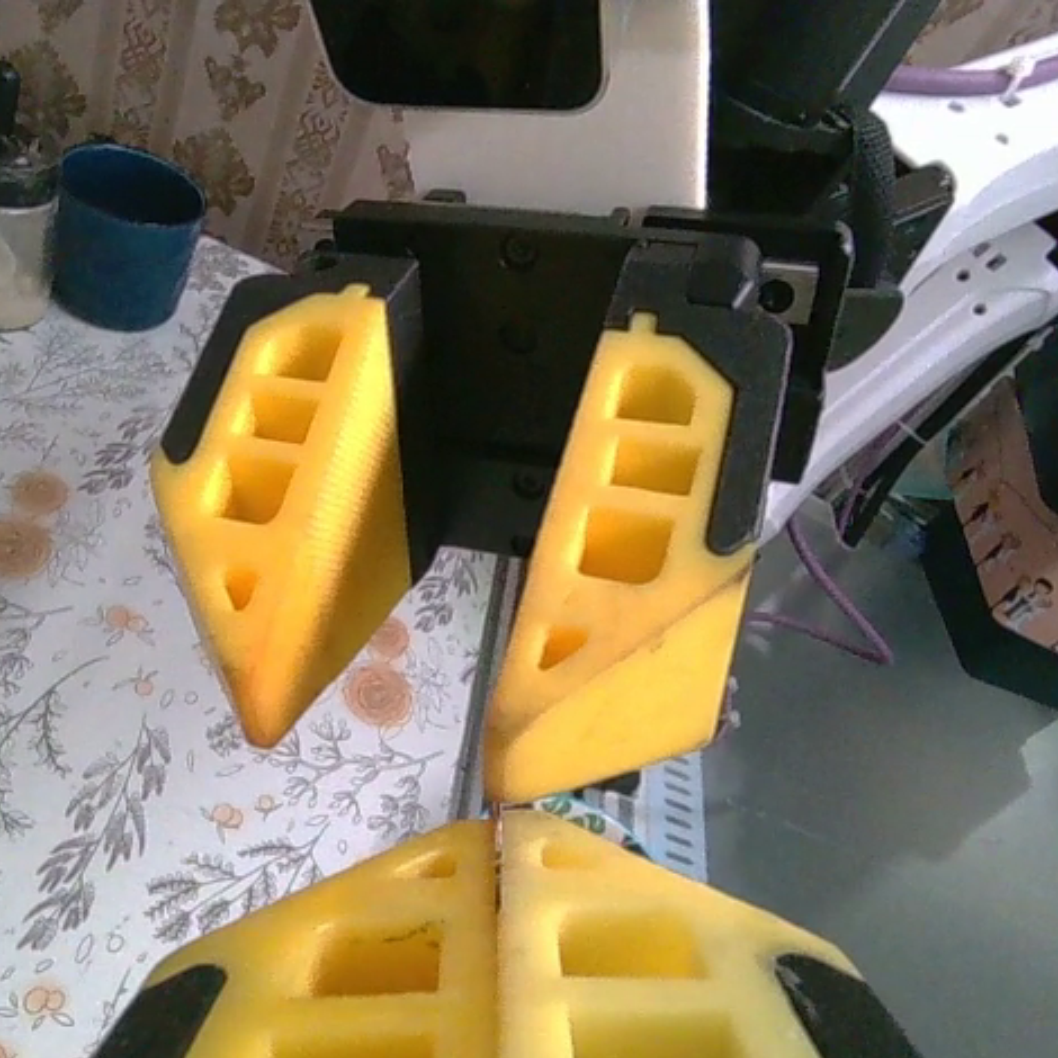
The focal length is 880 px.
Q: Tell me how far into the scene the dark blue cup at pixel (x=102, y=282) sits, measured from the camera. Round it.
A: 54 cm
